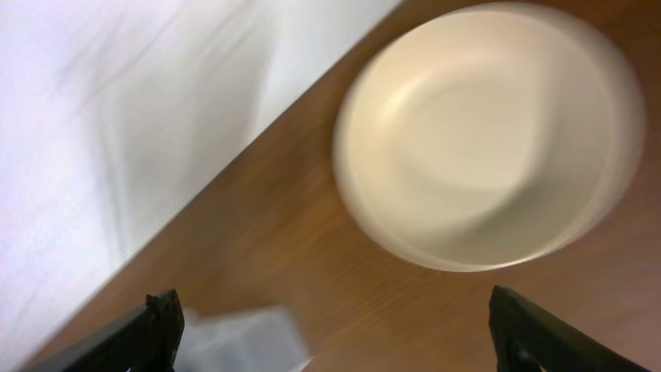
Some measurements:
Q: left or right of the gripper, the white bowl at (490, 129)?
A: right
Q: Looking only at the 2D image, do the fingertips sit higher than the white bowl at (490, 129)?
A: no
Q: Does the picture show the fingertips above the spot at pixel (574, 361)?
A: yes
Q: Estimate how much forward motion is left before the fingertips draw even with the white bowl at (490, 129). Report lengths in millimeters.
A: 212 mm
